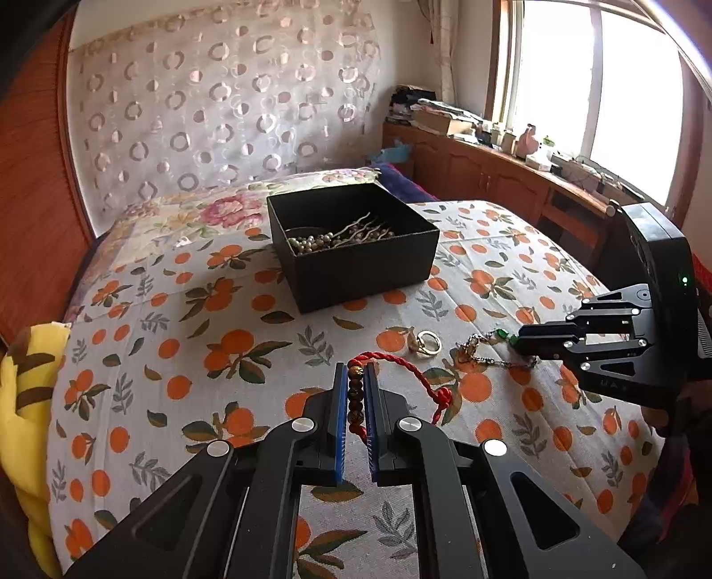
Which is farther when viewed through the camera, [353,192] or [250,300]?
[353,192]

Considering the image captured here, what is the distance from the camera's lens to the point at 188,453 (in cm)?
12.9

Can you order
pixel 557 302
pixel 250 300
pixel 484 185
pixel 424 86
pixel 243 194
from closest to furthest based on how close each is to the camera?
pixel 250 300 < pixel 557 302 < pixel 243 194 < pixel 484 185 < pixel 424 86

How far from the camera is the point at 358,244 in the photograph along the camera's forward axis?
0.647 ft

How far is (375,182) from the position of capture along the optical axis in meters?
1.27

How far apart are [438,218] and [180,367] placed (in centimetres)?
36.7

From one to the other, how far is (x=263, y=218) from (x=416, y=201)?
648 mm

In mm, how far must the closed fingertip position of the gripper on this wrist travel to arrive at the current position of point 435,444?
66

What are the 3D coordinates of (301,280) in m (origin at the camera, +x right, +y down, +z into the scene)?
(-0.040, -0.016, 0.197)

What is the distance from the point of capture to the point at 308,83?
4.881ft

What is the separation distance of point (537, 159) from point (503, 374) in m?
1.47

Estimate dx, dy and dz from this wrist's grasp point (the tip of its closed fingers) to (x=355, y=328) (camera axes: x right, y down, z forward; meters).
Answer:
(0.000, -0.015, 0.084)

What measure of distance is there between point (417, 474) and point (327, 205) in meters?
0.28

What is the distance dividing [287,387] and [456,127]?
1878mm

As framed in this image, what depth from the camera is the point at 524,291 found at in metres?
0.26

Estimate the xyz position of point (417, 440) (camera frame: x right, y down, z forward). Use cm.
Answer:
(1.8, 4.0, 7.1)

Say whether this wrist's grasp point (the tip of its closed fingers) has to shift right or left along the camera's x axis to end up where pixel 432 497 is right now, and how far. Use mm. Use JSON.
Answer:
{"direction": "right", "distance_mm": 18}

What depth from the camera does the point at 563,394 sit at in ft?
0.55

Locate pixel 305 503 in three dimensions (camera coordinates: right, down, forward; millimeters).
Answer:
(-27, 109, 119)

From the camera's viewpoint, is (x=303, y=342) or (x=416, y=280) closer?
(x=303, y=342)

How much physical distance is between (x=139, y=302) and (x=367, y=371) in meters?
0.26

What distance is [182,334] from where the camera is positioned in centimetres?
19.8

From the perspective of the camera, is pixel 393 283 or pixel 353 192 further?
pixel 353 192

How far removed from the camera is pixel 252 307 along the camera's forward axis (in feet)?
0.74

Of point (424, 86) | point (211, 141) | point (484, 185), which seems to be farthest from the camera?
point (424, 86)

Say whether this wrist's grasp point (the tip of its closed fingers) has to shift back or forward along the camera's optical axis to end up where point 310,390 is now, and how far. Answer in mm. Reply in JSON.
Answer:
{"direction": "forward", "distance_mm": 43}

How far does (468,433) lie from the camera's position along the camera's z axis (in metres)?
0.15
